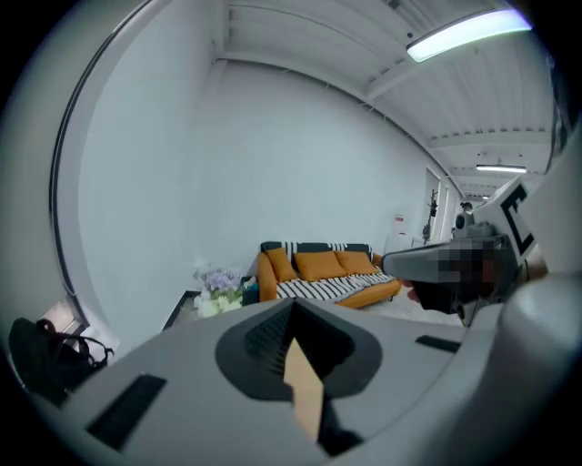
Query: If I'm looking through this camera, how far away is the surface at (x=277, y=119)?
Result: about 1.22 m
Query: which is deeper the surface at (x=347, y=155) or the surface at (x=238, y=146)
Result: the surface at (x=347, y=155)
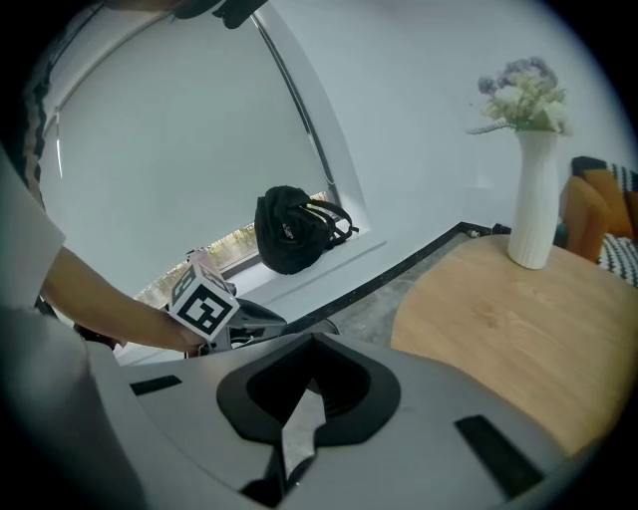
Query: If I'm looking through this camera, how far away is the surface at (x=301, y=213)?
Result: about 0.54 m
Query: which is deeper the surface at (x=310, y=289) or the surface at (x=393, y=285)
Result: the surface at (x=393, y=285)
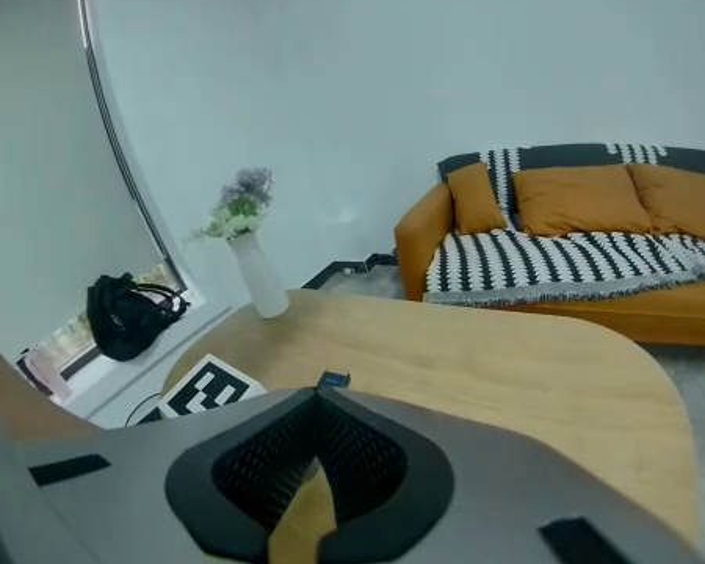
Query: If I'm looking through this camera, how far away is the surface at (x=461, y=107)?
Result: about 0.95 m
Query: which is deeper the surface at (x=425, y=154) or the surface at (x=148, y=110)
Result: the surface at (x=425, y=154)
